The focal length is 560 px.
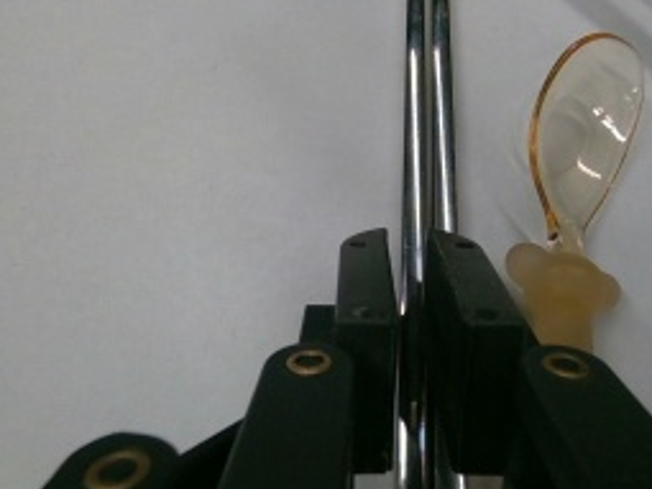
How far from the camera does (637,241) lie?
11.9cm

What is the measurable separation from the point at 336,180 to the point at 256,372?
4.7 cm

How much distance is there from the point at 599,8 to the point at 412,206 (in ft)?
0.258

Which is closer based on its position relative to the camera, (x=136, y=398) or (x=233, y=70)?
(x=136, y=398)

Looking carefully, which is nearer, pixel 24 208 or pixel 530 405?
pixel 530 405

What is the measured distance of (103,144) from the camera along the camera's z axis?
140mm

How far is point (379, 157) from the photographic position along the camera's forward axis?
131 mm

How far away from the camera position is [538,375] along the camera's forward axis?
0.213ft

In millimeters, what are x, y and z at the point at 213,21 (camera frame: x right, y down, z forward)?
(-30, -60, 150)

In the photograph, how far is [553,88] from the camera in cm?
13.3

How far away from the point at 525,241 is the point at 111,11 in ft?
0.414

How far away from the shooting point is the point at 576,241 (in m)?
0.115

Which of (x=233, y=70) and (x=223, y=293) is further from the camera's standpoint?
(x=233, y=70)

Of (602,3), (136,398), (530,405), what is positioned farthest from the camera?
(602,3)

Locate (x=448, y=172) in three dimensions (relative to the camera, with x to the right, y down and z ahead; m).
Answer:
(0.028, -0.017, 0.127)

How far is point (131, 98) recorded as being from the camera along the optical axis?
5.66 inches

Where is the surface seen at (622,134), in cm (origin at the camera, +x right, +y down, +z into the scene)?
(7.0, -2.6, 12.7)

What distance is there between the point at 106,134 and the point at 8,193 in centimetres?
2.7

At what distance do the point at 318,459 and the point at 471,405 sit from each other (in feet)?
0.091

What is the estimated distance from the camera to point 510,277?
0.371 ft

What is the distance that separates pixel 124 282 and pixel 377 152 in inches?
2.56

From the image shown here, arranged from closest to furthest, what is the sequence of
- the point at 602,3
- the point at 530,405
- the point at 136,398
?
the point at 530,405 < the point at 136,398 < the point at 602,3

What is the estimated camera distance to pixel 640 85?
0.131 metres
